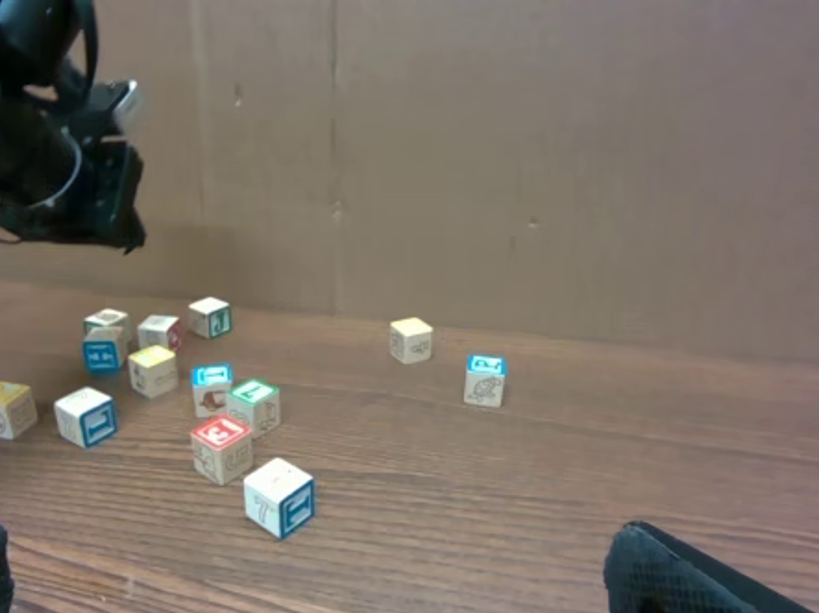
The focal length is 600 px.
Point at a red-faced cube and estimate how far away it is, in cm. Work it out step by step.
Position in the image: (222, 436)
Edge pixels: (218, 418), (227, 482)
Apparent span = sqrt((227 - 218)^2 + (482 - 418)^2) = 65 px
Real span ≈ 4.3 cm
Depth = focal length * real span / apparent span = 600 * 4.3 / 65 = 39.7 cm
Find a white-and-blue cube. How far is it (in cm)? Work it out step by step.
Position in the image: (87, 412)
Edge pixels: (60, 431), (112, 404)
Apparent span = sqrt((112 - 60)^2 + (431 - 404)^2) = 59 px
Real span ≈ 4.3 cm
Depth = focal length * real span / apparent span = 600 * 4.3 / 59 = 43.7 cm
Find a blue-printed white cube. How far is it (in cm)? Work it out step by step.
Position in the image: (280, 486)
Edge pixels: (250, 475), (310, 518)
Apparent span = sqrt((310 - 250)^2 + (518 - 475)^2) = 74 px
Real span ≈ 4.4 cm
Depth = focal length * real span / apparent span = 600 * 4.4 / 74 = 35.7 cm
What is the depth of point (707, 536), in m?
0.350
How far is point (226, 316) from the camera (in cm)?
60.9
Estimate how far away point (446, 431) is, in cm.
45.2
